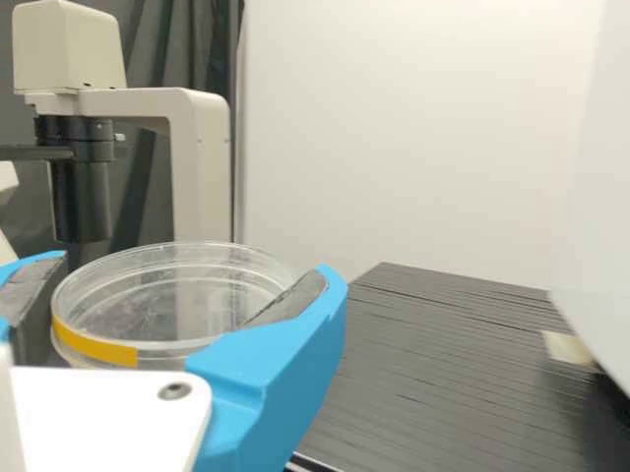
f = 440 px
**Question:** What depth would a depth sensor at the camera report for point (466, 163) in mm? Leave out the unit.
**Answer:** 1093

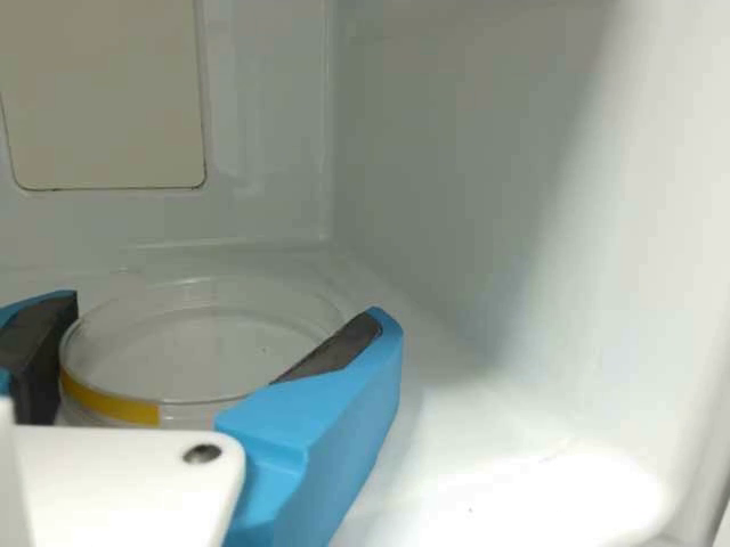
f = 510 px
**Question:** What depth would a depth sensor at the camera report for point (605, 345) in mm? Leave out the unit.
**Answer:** 149

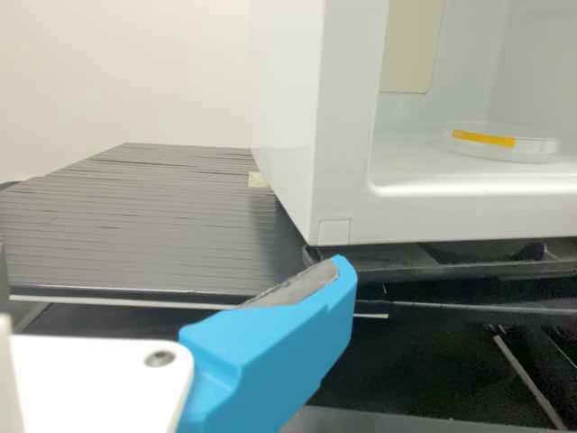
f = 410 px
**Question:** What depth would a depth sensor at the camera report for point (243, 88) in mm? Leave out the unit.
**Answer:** 827

